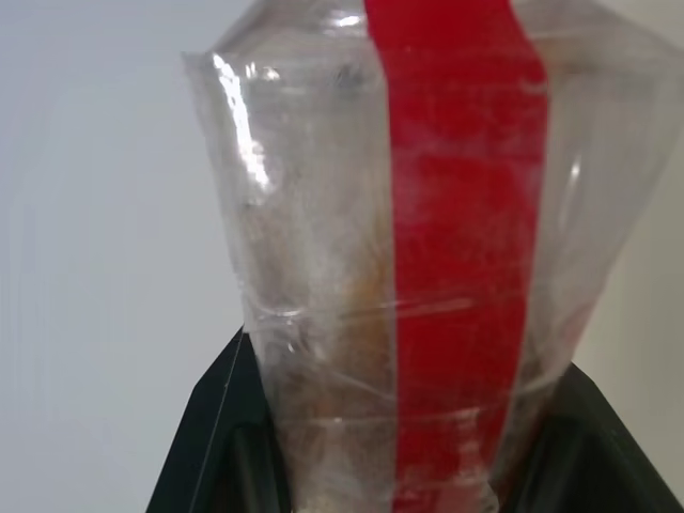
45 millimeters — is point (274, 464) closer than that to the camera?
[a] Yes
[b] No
b
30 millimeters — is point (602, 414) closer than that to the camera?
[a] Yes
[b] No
b
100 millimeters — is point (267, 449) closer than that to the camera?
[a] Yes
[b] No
a
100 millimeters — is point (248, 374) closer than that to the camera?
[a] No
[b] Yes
b
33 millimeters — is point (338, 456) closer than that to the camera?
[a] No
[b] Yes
a
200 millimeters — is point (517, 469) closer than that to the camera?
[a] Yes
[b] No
a
